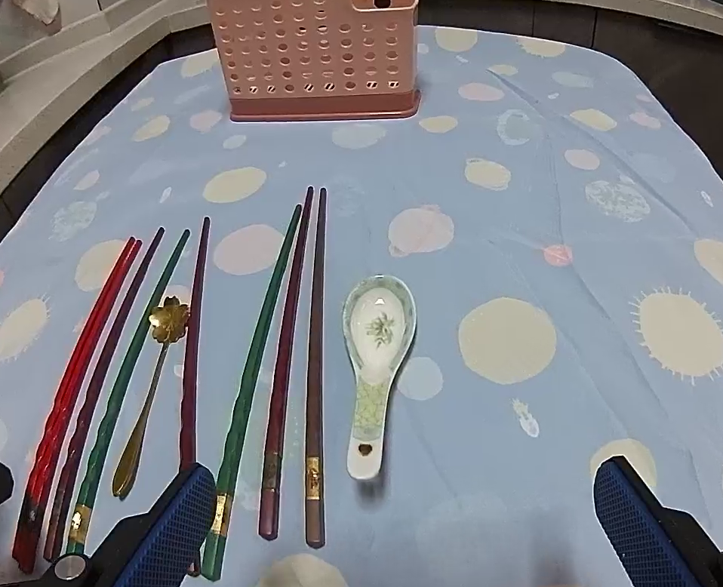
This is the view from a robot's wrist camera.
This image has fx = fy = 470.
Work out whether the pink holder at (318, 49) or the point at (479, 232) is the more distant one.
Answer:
pink holder at (318, 49)
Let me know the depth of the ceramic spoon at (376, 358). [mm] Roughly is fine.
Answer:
227
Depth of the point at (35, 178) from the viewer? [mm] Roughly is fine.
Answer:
471
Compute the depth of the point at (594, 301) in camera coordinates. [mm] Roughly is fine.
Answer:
240
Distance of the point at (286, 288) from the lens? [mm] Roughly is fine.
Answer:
271
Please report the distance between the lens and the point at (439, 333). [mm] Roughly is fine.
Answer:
237
